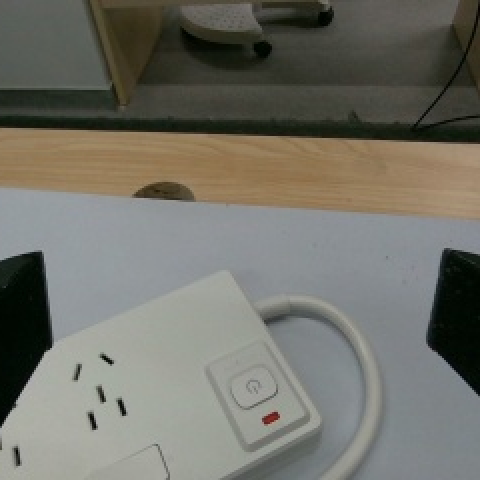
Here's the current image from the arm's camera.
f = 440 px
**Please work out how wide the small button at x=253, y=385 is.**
About 0.7 inches

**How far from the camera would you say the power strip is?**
About 7.0 inches

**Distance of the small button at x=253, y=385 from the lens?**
About 6.9 inches

